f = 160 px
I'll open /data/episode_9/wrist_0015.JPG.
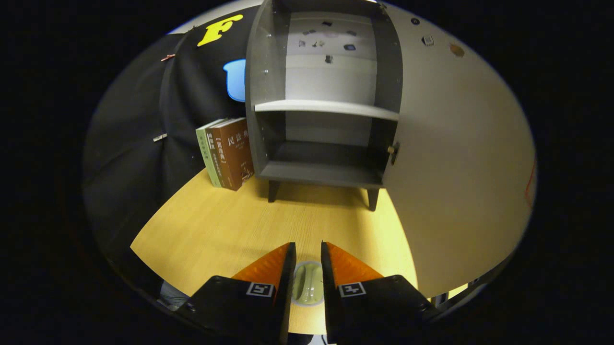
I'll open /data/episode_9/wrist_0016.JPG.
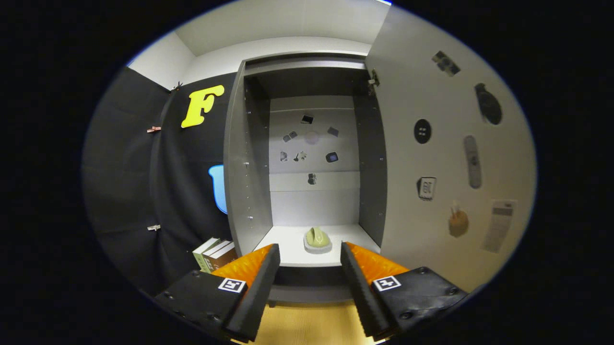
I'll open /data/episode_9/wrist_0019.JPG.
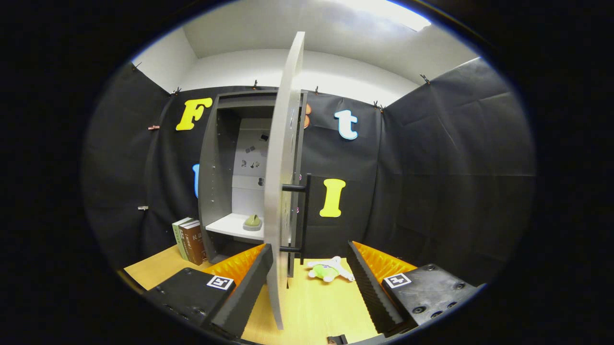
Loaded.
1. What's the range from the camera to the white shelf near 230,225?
581 millimetres
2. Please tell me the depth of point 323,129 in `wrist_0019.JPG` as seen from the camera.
955 millimetres
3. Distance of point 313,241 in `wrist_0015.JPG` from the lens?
367 millimetres
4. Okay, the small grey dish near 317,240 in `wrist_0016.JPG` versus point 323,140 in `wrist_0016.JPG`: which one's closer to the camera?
the small grey dish near 317,240 in `wrist_0016.JPG`
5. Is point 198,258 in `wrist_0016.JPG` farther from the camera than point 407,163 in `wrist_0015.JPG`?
yes
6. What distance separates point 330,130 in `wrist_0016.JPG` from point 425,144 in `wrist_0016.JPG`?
468 millimetres
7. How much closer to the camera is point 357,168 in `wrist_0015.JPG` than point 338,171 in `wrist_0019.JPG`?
503 millimetres
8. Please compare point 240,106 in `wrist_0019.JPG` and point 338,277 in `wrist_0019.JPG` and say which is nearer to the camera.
point 240,106 in `wrist_0019.JPG`
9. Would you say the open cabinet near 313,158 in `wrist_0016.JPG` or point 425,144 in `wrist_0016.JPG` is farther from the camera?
the open cabinet near 313,158 in `wrist_0016.JPG`
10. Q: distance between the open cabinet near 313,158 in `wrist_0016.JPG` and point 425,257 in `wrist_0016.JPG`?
530 millimetres
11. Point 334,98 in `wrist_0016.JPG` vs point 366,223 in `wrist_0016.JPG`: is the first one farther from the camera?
yes
